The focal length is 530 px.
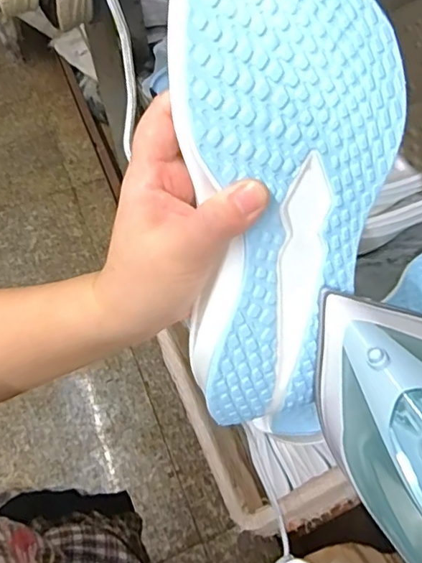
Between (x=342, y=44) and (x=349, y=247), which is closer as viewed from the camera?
(x=342, y=44)

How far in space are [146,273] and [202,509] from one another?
114.7 centimetres

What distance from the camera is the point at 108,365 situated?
146.8 cm

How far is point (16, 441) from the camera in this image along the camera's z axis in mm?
1394

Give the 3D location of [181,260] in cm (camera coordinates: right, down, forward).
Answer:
(-1.3, -1.0, 24.3)

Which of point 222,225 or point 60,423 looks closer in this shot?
point 222,225

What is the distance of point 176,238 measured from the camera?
0.240 m

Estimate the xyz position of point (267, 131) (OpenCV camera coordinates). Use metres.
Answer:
(0.025, -0.066, 0.225)

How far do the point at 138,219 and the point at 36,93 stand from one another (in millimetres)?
2196

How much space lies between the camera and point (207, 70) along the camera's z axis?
20.7 centimetres

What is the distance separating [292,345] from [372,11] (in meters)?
0.167

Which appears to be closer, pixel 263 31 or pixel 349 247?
pixel 263 31

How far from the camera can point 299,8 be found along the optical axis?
0.215 m

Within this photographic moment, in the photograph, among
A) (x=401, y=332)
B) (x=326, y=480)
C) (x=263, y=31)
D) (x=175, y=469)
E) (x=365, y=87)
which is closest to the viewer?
(x=263, y=31)

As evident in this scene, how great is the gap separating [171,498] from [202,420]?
51.3 centimetres

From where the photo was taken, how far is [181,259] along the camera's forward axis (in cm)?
24.2

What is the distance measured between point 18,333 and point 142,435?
1.129 meters

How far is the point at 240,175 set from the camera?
0.752 ft

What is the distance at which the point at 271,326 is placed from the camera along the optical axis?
0.271 m

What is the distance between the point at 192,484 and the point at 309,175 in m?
1.185

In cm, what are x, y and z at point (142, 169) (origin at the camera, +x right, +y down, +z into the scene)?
(-3.2, -5.3, 24.5)

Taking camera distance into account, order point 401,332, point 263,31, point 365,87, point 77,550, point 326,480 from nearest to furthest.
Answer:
1. point 263,31
2. point 365,87
3. point 401,332
4. point 77,550
5. point 326,480

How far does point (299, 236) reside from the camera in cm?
25.7
